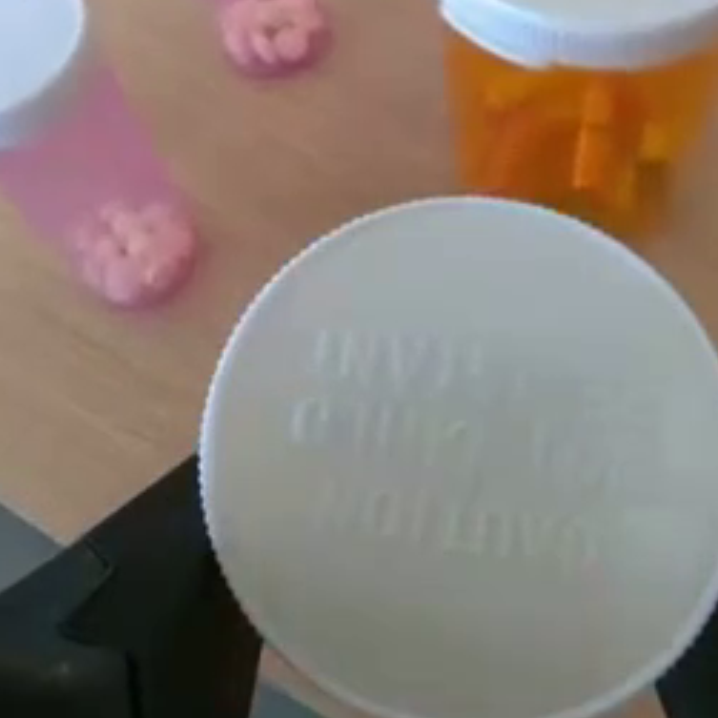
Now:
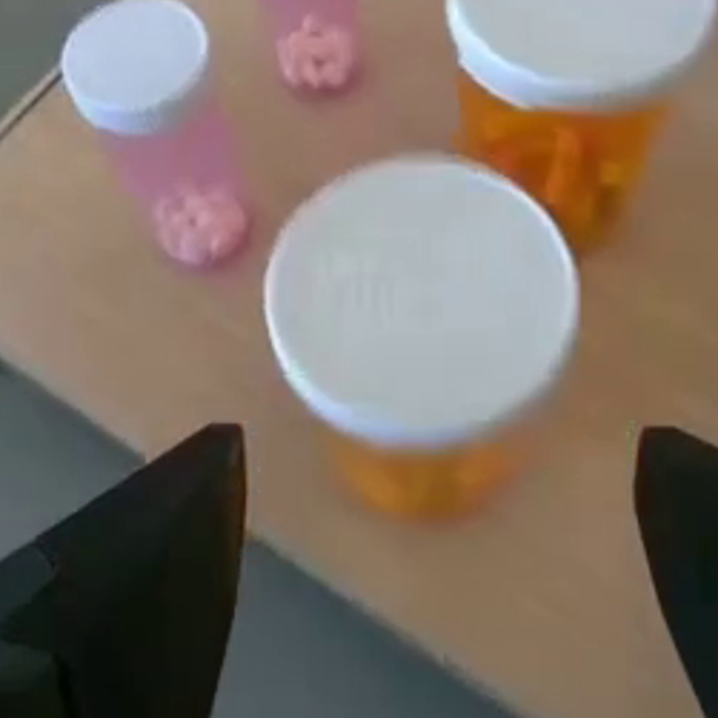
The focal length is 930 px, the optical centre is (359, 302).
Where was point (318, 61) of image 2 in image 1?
[270, 29]
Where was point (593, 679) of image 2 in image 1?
out of view
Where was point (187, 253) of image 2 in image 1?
[117, 288]
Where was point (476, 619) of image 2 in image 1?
out of view
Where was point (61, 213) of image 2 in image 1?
out of view
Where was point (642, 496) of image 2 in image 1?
on the gripper
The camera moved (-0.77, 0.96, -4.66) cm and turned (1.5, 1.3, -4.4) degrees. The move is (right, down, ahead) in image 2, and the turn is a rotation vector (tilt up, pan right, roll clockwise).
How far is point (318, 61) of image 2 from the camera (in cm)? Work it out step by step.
Same point in image 1: (270, 29)
Lens distortion: small
With the camera's turn undone = (270, 29) rotated by (-1.5, -1.3, 4.4) degrees = (270, 48)
Parallax in x = 270 − 318 = -48 px
Pixels from centre = 270 − 359 = -89 px
Depth = (focal length × move right − pixels from centre × move ahead) / parallax = (930 × (-0.77) − (-89) × (-4.66)) / (-48) = (-716.1 − 414.74) / (-48) = -1130.84 / (-48) = 23.6 cm
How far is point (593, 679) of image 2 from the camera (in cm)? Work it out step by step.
Same point in image 1: out of view, so can't triangulate
Estimated depth ≈ 17.0 cm
